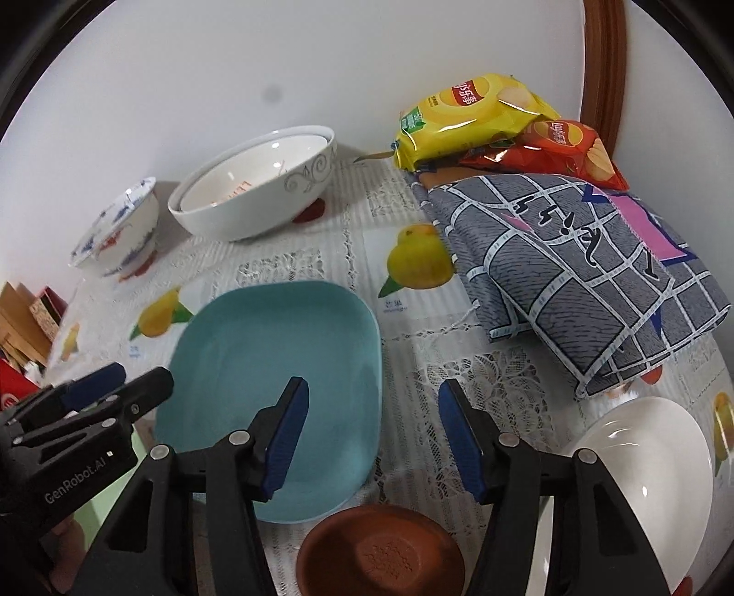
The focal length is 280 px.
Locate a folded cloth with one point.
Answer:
(574,266)

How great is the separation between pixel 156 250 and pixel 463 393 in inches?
16.12

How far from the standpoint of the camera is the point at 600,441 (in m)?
0.074

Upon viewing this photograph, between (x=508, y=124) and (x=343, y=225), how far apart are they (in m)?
0.197

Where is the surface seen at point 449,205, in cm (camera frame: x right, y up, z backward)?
(5.4, 7.5, -18.3)

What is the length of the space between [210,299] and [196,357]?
0.223 feet

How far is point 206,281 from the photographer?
22.7 centimetres

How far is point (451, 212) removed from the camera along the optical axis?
179mm

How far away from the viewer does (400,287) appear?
0.663 ft

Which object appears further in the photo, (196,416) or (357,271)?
(357,271)

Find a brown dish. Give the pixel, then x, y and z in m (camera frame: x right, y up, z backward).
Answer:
(381, 550), at (0.004, -0.113, -0.099)

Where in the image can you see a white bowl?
(642, 482)

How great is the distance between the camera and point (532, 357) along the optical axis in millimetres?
152

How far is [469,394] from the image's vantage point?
0.489ft

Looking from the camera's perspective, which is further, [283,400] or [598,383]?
[598,383]

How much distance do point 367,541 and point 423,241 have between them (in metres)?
0.205

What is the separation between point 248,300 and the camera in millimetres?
182

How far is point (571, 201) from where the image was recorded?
0.176 meters

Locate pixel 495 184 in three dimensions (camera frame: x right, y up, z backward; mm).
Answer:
(99, 103, -197)
